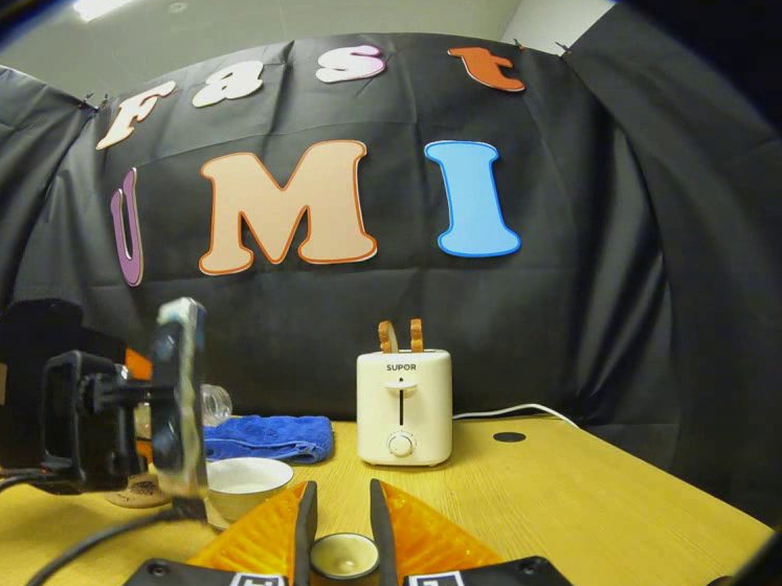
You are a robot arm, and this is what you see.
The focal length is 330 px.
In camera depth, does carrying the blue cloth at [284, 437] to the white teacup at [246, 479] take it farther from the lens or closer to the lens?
Closer
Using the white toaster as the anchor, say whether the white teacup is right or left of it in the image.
Left
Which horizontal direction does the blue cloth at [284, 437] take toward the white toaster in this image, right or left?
Right
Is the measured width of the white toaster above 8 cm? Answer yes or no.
Yes
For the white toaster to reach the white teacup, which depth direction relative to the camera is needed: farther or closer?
Closer
